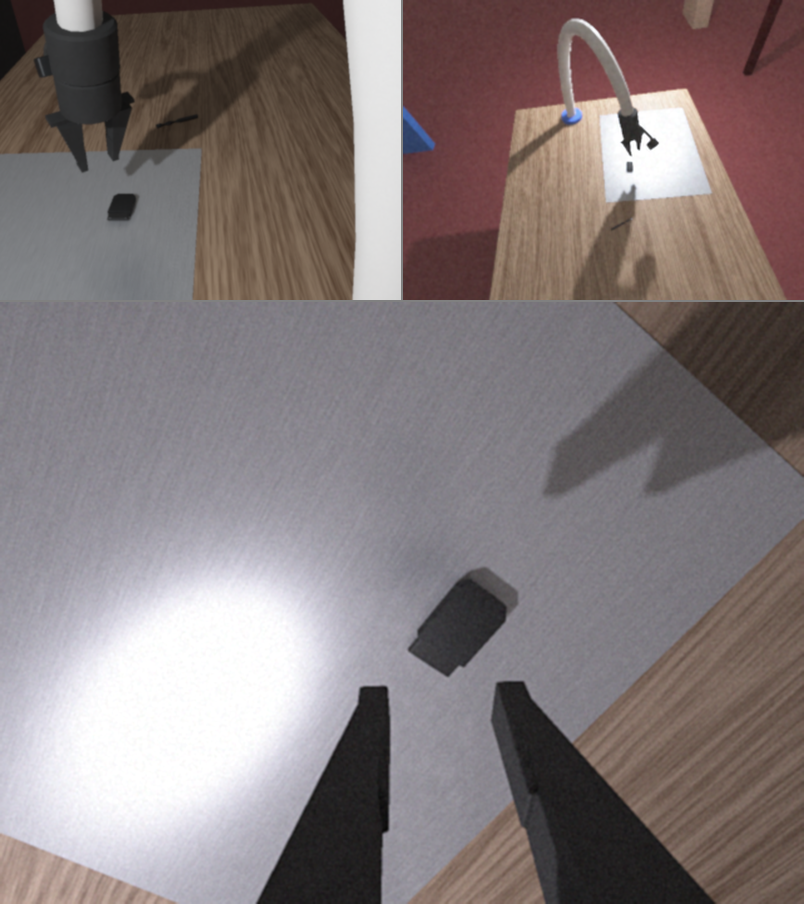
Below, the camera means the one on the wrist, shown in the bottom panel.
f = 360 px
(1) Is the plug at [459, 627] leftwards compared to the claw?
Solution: no
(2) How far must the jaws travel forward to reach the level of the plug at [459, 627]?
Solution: 6.6 cm
